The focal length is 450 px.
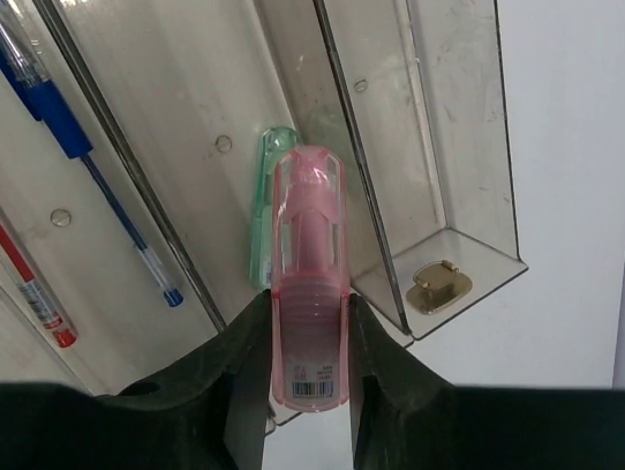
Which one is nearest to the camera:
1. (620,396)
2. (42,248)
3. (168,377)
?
(620,396)

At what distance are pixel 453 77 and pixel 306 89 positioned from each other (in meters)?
0.08

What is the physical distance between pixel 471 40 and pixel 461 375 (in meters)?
0.27

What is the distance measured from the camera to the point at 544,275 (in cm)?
36.5

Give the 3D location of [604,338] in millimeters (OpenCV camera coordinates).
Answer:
(302, 107, 451)

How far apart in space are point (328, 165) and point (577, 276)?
34.3 cm

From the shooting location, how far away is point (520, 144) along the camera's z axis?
0.981ft

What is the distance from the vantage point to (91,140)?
0.19 metres

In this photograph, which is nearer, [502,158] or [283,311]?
[283,311]

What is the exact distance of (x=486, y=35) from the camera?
0.637ft

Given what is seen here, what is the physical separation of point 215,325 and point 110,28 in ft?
0.48

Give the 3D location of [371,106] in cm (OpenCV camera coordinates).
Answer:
(3.2, -6.8, 24.3)

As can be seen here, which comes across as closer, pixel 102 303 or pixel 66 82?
pixel 66 82

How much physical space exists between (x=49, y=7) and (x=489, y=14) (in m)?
0.17

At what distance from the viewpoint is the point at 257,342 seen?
0.344 feet

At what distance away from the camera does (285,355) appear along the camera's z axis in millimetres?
138

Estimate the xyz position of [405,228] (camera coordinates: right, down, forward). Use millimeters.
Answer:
(58, -4, 283)

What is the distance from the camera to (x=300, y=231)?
13.3cm

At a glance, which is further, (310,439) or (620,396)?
(310,439)

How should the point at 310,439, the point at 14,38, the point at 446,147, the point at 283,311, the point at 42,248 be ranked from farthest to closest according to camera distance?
the point at 310,439
the point at 446,147
the point at 42,248
the point at 14,38
the point at 283,311

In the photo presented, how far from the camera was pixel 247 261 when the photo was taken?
24.0 centimetres

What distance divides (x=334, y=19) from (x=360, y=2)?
1.6 centimetres

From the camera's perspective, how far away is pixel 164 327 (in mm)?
238
